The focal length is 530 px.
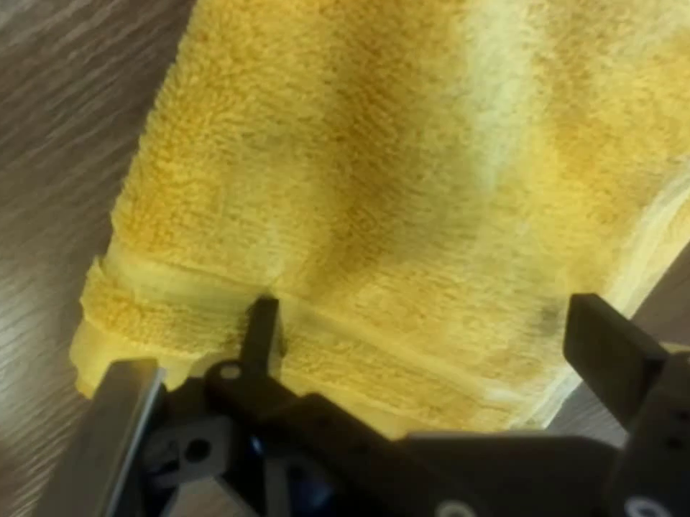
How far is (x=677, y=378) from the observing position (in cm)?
10.4

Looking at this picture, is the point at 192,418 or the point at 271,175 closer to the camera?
the point at 192,418

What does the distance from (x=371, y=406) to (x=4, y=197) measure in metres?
0.117

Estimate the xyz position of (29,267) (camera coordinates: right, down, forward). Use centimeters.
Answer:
(-8.8, 0.3, 14.5)

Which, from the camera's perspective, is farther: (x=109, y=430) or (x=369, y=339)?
(x=369, y=339)

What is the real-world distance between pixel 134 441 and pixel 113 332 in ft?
0.183

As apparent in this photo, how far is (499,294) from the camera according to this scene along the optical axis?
15.5 cm

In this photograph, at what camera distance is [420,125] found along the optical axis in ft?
0.443

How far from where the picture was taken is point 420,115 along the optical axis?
13.4 cm

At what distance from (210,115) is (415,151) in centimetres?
5.2

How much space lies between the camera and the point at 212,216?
13.4 centimetres

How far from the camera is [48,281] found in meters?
0.148

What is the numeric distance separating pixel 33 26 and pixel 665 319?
0.233m

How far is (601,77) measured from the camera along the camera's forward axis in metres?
0.144

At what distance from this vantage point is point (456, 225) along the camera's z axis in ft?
0.481

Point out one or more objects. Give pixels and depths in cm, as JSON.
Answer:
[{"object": "towel", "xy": [380, 180], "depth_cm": 14.1}]

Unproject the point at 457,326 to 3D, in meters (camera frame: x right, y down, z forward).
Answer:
(0.033, 0.020, 0.157)

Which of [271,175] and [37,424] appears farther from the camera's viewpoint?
[37,424]
